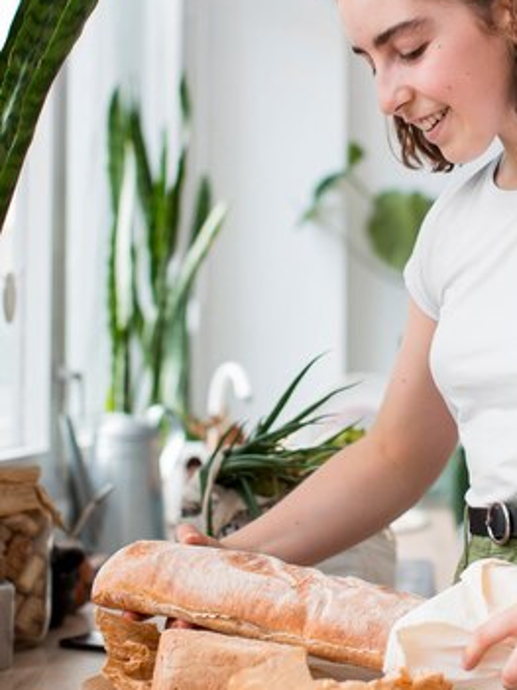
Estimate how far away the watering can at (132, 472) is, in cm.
258.8
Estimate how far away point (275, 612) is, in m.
1.24
